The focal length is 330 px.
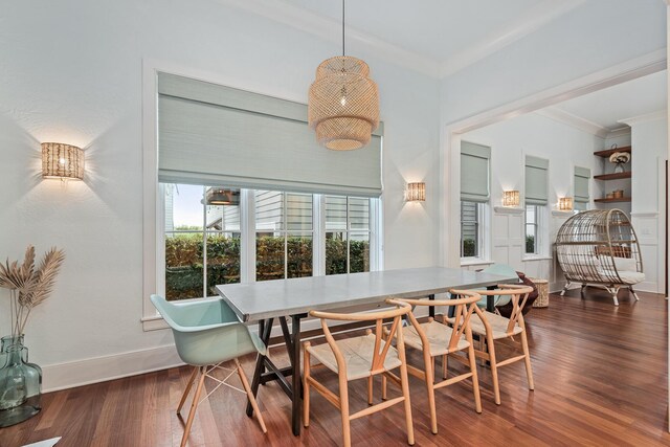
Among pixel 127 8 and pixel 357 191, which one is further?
pixel 357 191

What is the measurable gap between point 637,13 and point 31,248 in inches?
192

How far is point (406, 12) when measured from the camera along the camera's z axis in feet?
10.7

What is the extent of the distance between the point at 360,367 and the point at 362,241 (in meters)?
2.35

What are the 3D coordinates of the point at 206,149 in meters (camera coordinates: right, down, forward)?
(-1.14, -0.66, 2.89)

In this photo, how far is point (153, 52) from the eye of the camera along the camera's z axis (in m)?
2.71

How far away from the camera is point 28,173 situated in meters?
2.31

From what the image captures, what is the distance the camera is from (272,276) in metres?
3.40

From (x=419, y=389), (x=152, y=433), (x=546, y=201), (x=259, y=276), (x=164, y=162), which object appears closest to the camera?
(x=152, y=433)

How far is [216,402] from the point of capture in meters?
2.18

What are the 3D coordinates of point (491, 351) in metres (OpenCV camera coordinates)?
(1.02, 0.83, 2.12)

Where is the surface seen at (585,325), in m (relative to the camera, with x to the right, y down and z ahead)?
(2.97, 1.20, 3.86)

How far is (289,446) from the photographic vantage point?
1734 millimetres

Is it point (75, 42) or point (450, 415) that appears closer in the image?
point (450, 415)

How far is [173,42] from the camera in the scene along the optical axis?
9.16 feet

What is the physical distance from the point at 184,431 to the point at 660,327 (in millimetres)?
4976

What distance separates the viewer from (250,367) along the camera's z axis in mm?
2668

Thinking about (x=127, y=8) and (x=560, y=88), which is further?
(x=560, y=88)

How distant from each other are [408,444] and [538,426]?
801mm

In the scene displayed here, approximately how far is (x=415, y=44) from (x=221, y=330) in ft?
12.3

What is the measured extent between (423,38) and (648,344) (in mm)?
3926

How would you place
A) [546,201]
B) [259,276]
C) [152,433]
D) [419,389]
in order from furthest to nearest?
[546,201] > [259,276] > [419,389] > [152,433]

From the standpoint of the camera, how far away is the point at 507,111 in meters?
3.58
